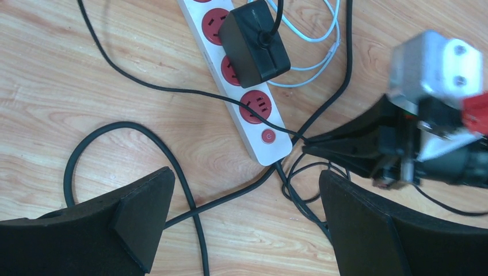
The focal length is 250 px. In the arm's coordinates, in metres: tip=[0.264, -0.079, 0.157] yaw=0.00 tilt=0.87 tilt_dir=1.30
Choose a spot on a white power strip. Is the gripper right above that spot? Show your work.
White power strip: pixel (266, 142)
Where the gripper would land: (211, 150)
Gap right in the image ≈ 0.057 m
Gap up in the image ≈ 0.010 m
Image right, in the arm's axes = (cos(yaw), sin(yaw)) = (cos(0.00), sin(0.00)) = (1.000, 0.000)
Image up, in the arm's axes = (-sin(yaw), cos(yaw)) = (0.000, 1.000)
Move = gap right * image right + gap up * image up = 0.057 * (1.000, 0.000) + 0.010 * (0.000, 1.000) = (0.057, 0.010) m
Goal = tip + move = (0.264, -0.079) + (0.057, 0.010) = (0.321, -0.069) m
Length of the move = sqrt(0.057^2 + 0.010^2) = 0.058 m
Lined up (within 0.02 m)? 0.058 >= 0.02, so no
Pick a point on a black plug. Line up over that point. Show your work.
Black plug: pixel (253, 47)
Where the gripper would land: (211, 150)
Gap right in the image ≈ 0.019 m
Gap up in the image ≈ 0.090 m
Image right, in the arm's axes = (cos(yaw), sin(yaw)) = (cos(0.00), sin(0.00)) = (1.000, 0.000)
Image up, in the arm's axes = (-sin(yaw), cos(yaw)) = (0.000, 1.000)
Move = gap right * image right + gap up * image up = 0.019 * (1.000, 0.000) + 0.090 * (0.000, 1.000) = (0.019, 0.090) m
Goal = tip + move = (0.264, -0.079) + (0.019, 0.090) = (0.283, 0.011) m
Length of the move = sqrt(0.019^2 + 0.090^2) = 0.092 m
Already lined up (within 0.02 m)? 0.092 >= 0.02, so no
